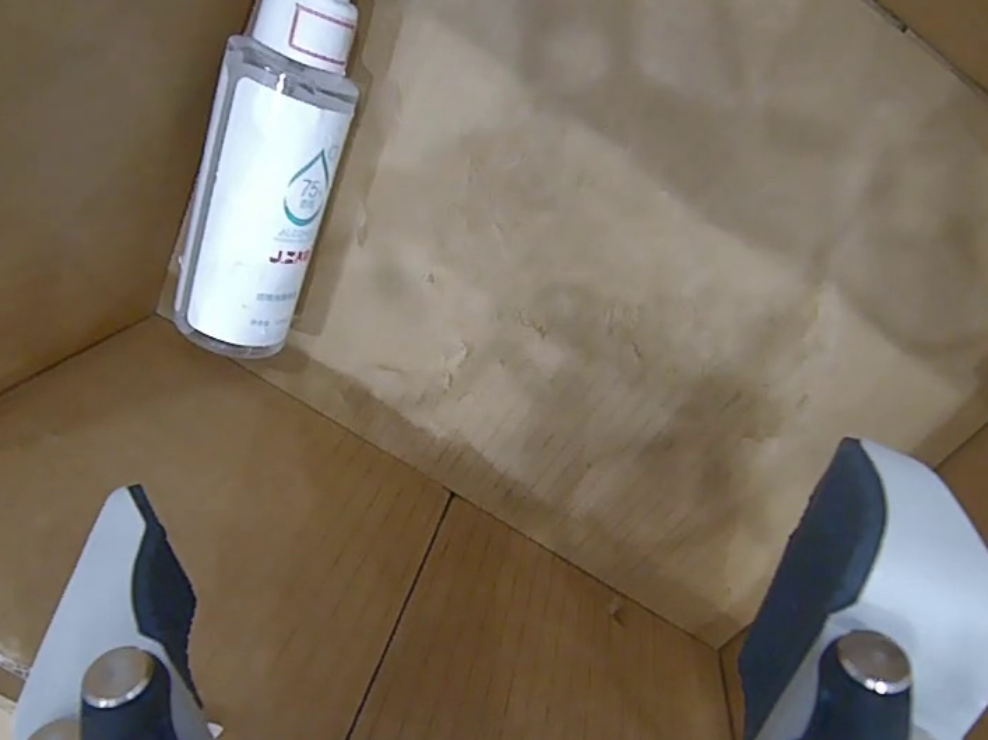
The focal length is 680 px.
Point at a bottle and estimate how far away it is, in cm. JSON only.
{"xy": [285, 99], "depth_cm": 19.3}
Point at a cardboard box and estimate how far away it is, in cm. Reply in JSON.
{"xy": [807, 80], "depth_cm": 19.7}
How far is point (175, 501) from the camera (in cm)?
19.2
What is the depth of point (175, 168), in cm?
22.3
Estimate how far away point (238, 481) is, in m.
0.212
